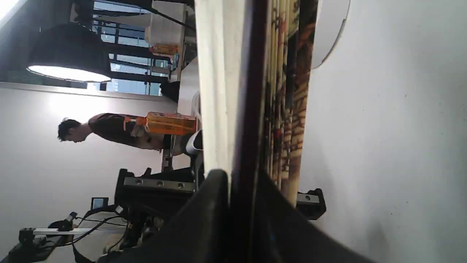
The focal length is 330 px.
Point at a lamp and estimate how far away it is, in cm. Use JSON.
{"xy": [68, 57], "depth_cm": 320.1}
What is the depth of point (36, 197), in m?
3.142
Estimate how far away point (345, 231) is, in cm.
32.9
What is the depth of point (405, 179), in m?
0.259
